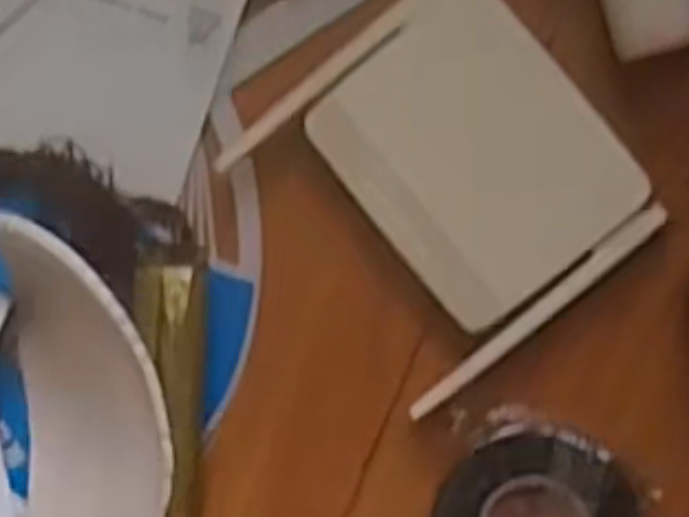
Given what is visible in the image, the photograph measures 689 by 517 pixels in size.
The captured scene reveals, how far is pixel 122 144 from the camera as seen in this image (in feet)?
1.71

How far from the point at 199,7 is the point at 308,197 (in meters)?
0.09

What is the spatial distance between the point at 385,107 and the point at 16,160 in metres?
0.16

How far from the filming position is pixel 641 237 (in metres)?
0.49

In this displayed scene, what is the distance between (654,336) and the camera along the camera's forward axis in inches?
19.91

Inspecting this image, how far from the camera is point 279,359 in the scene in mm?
529

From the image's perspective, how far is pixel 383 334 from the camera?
1.703ft

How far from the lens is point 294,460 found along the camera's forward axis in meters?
0.53

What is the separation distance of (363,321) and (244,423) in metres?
0.07

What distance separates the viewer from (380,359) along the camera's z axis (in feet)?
1.71

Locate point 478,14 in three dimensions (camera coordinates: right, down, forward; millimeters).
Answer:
(52, -95, 489)

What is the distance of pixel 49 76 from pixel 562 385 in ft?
0.82

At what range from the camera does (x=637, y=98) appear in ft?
1.65

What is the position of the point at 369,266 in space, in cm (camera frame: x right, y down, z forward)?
(1.0, 0.3, 51.6)

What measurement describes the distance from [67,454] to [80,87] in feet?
0.51

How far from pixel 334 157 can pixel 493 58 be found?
0.07m

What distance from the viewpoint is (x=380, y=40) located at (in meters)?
0.49

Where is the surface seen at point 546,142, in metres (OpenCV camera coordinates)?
(0.079, -0.045, 0.488)
